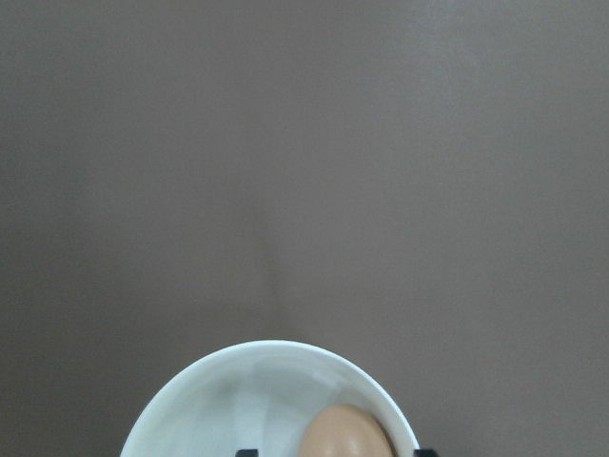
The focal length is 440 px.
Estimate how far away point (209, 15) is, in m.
0.249
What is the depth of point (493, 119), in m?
0.242
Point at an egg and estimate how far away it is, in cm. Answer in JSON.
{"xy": [343, 433], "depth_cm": 18.1}
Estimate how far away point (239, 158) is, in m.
0.235
